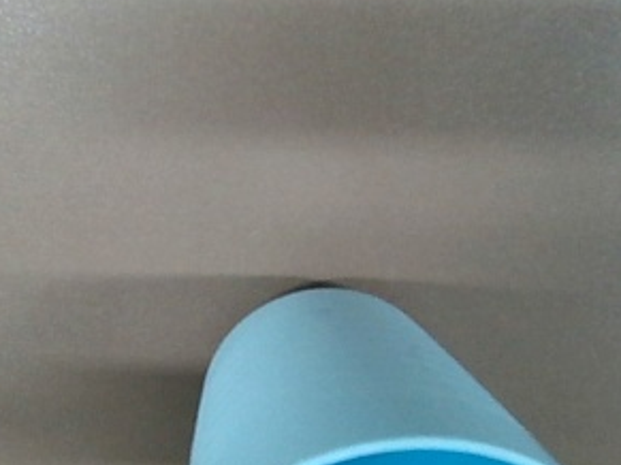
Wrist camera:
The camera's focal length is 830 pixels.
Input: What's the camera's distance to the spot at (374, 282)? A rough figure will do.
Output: 20 centimeters.
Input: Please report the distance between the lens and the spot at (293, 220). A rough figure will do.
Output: 20 centimeters.
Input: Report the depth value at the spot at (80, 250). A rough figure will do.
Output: 19 centimeters.
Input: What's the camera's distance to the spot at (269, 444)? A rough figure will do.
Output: 12 centimeters.
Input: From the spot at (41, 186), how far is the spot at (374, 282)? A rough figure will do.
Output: 8 centimeters.
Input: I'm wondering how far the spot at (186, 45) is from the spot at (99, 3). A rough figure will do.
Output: 2 centimeters.
